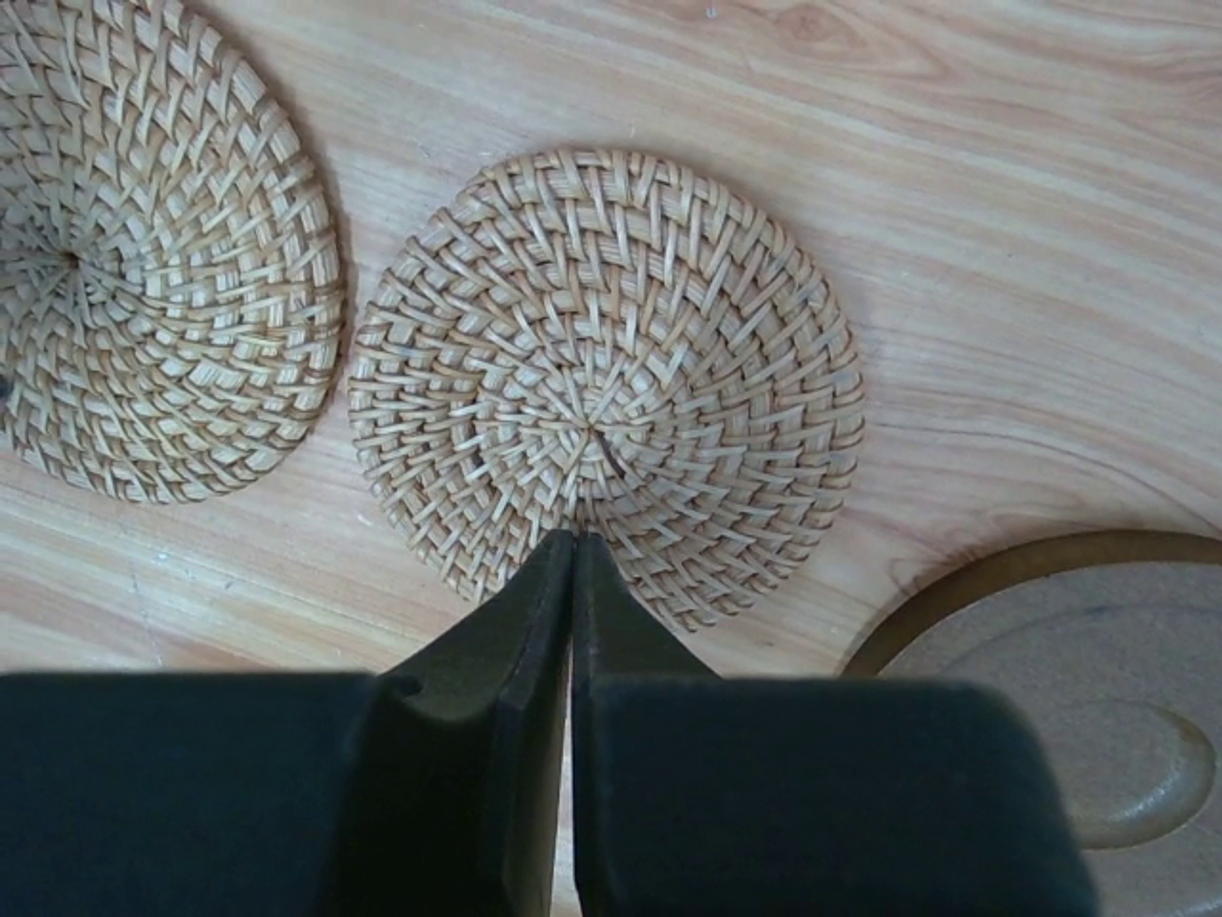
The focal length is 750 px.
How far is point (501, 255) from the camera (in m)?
0.131
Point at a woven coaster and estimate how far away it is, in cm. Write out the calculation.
Position in the image: (604, 348)
Edge pixels: (358, 349), (860, 417)
Span in pixels = √((860 - 358)² + (417 - 349)²) = 507 px
Actual span ≈ 9.4 cm
Depth = focal length × actual span / span in pixels = 750 × 9.4 / 507 = 13.9 cm
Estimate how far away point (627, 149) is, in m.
0.126
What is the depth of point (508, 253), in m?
0.131
